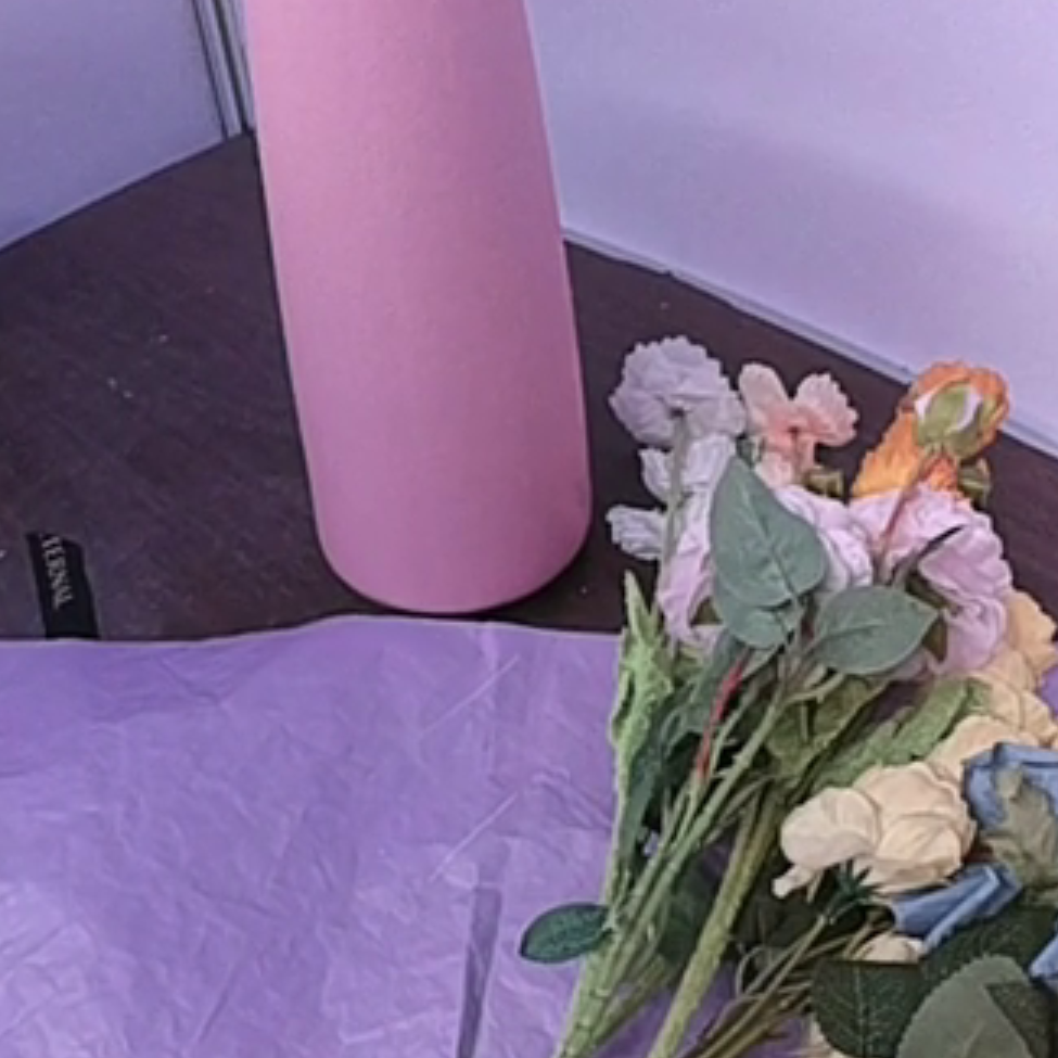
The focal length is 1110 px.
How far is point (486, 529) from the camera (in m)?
0.428
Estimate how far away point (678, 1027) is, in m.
0.303
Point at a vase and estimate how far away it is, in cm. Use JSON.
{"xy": [424, 288], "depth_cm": 35.4}
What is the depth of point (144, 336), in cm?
67.6
